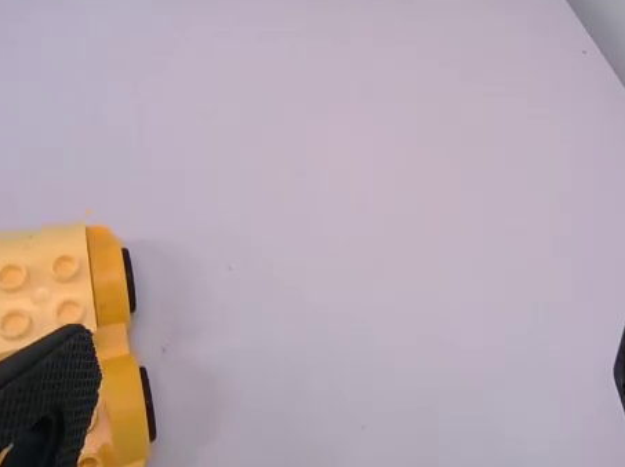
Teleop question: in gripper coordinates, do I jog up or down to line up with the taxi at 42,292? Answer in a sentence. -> For pointing at the taxi at 42,292, the required vertical shift in the gripper's frame is down.
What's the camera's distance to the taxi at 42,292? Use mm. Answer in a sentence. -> In this image, the depth of the taxi at 42,292 is roughly 182 mm.
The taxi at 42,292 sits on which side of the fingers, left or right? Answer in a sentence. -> Relative to my fingers, the taxi at 42,292 is on my left.
